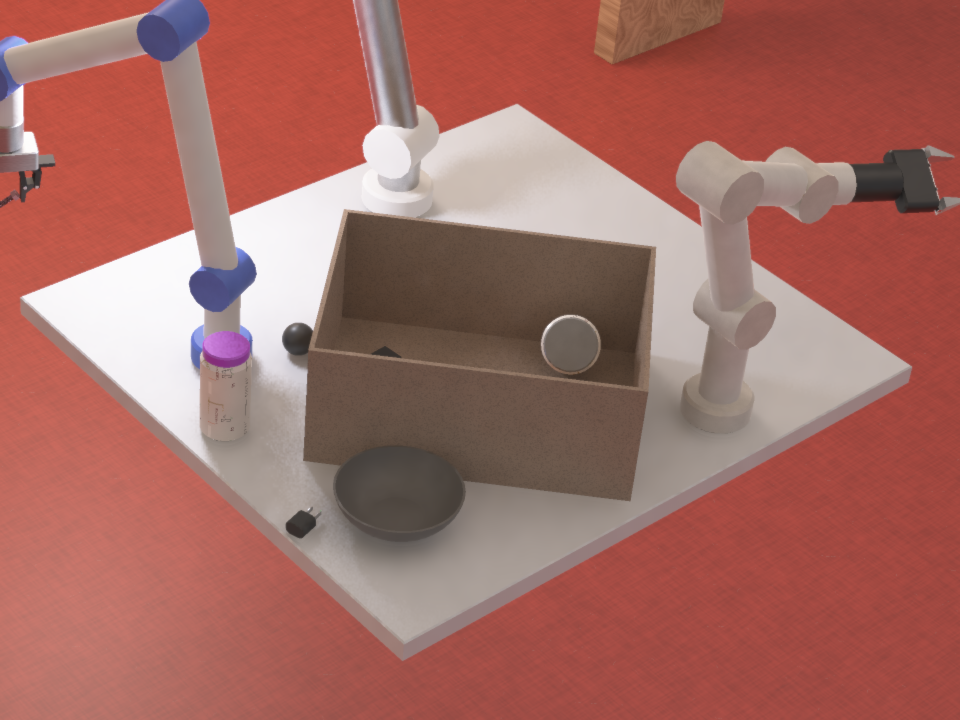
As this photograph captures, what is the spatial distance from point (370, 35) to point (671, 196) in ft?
5.610

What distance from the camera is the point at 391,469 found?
275.4 cm

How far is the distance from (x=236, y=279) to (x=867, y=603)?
4.675ft

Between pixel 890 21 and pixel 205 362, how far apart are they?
9.953 feet

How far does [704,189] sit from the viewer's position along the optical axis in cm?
263.6

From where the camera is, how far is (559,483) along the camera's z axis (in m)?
2.769

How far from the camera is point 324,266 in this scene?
122.38 inches

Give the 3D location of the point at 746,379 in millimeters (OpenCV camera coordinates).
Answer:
(347, 25, 2987)

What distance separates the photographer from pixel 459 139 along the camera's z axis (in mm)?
3391

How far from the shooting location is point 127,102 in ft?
15.778

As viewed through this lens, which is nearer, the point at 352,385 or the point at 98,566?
the point at 352,385

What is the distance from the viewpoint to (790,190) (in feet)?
9.190

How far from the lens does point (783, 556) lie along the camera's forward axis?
3.852 meters

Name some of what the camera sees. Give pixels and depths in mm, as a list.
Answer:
- jar (570,344): 2820 mm

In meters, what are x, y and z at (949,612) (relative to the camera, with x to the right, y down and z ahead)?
(0.773, 0.416, 3.777)

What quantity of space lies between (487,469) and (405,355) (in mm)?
262

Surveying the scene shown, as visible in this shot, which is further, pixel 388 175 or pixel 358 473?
pixel 388 175
